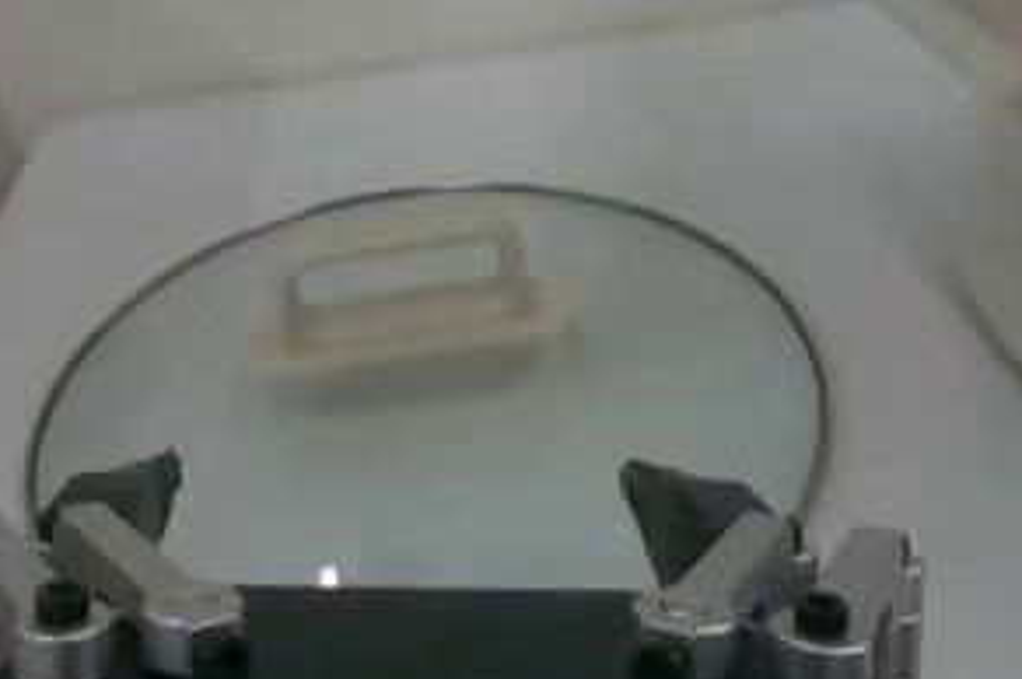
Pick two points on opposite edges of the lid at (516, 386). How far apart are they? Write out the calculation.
Real span ≈ 27.9 cm
Edges: (57, 386), (820, 386)
Span in pixels = 820 - 57 = 763 px
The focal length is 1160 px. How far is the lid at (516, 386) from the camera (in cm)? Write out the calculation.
Distance = focal length · real span / span in pixels = 1160 · 27.9 / 763 = 42.4 cm
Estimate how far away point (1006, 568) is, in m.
0.315
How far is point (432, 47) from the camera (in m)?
0.678
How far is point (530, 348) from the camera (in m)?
0.427
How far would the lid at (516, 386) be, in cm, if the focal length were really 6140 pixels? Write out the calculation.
Distance = focal length · real span / span in pixels = 6140 · 27.9 / 763 = 224.5 cm
